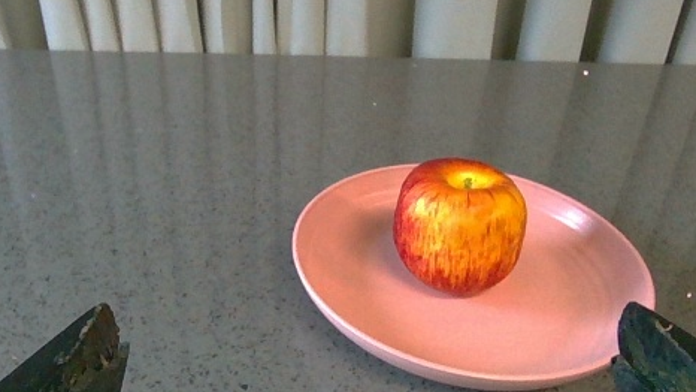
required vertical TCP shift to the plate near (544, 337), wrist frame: 15.3 centimeters down.
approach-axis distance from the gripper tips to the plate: 15.1 centimeters.
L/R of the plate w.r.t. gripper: Right.
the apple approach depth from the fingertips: 17.3 centimeters.
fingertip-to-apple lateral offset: 7.0 centimeters to the right.
